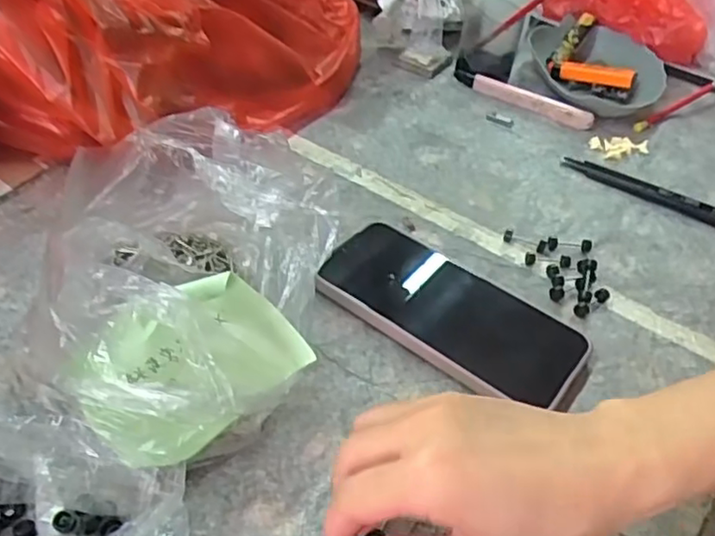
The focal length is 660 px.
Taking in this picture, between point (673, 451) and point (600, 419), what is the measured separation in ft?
0.09

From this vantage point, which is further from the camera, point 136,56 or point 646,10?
point 646,10

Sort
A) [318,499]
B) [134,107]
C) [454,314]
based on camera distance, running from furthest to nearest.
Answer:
[134,107], [454,314], [318,499]

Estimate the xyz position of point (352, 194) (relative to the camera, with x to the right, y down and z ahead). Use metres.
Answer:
(-0.004, -0.055, 0.489)

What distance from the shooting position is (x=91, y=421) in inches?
11.60

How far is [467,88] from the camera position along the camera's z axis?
0.62 metres

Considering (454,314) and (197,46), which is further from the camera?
(197,46)

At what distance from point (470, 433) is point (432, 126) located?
1.209 feet

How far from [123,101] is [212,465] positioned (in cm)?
24.7

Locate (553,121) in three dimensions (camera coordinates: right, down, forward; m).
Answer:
(0.176, -0.131, 0.590)

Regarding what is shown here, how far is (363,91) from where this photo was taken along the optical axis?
0.61m

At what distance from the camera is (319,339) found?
38.0 cm

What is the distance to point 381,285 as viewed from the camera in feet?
1.32

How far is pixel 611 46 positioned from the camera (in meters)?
0.67

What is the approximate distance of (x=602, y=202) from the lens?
50.7 centimetres

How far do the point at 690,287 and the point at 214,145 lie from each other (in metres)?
0.33

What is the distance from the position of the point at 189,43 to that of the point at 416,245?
0.20 m

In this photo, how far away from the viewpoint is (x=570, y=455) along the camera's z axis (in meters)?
0.25

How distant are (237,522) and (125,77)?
0.28 metres

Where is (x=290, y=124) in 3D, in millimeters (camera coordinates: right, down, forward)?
(-55, -118, 540)

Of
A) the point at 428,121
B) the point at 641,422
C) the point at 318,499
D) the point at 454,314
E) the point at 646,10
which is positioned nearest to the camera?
the point at 641,422

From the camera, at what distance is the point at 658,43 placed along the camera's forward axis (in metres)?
0.64
